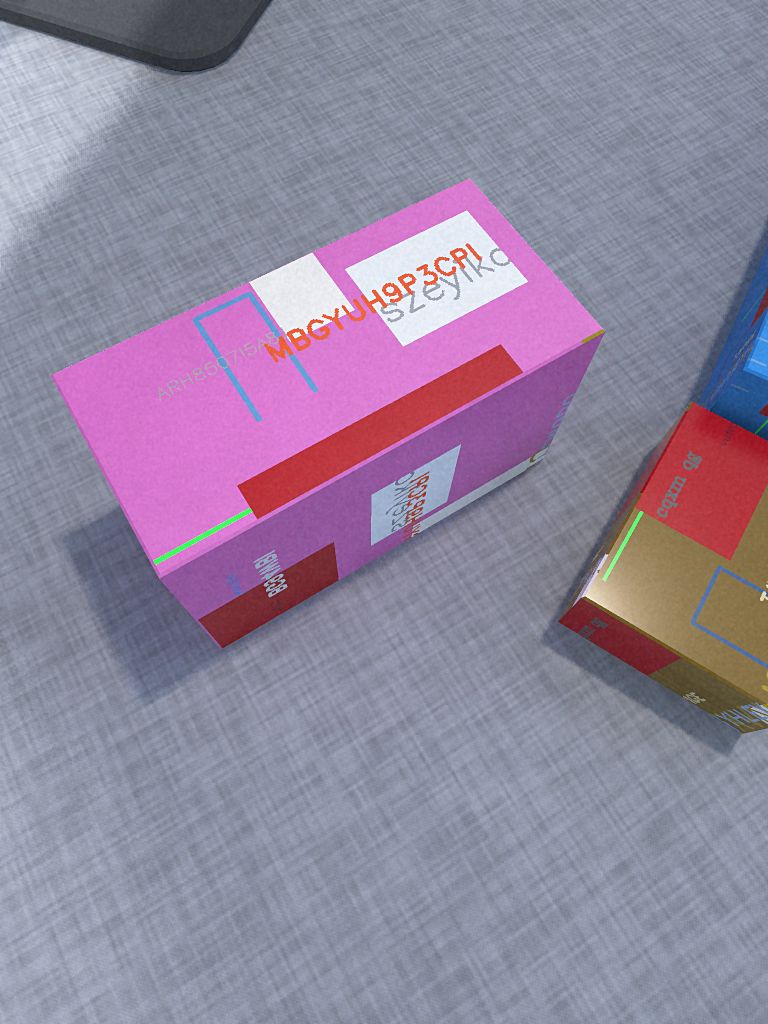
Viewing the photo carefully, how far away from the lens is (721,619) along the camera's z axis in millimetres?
222

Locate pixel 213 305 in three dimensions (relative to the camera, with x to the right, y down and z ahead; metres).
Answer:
(-0.047, -0.057, 0.202)

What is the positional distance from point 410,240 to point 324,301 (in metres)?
0.033

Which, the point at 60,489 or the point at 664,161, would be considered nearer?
the point at 60,489

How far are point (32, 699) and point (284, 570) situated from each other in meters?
0.098

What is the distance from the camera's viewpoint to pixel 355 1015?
0.683 feet

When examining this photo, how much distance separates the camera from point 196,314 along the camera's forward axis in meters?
0.201

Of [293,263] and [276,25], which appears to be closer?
[293,263]

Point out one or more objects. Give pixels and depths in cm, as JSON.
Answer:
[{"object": "box", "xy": [333, 406], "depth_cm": 19.1}]

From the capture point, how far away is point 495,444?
230 millimetres

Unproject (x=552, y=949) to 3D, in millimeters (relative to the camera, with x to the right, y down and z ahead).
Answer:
(49, 128, 215)

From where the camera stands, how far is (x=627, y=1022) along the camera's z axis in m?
0.209

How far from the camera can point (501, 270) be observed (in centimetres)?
20.9

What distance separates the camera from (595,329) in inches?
7.94

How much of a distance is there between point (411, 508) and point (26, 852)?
0.157m

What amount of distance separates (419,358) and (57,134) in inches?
9.71

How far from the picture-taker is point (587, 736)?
9.39 inches

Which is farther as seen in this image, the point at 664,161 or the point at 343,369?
the point at 664,161
